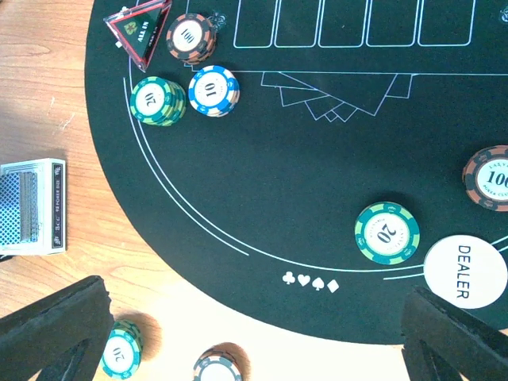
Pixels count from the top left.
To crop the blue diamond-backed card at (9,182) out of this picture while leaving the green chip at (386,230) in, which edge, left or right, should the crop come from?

Left.

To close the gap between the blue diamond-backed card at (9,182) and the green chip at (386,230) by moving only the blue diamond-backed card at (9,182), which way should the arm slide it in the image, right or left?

Right.

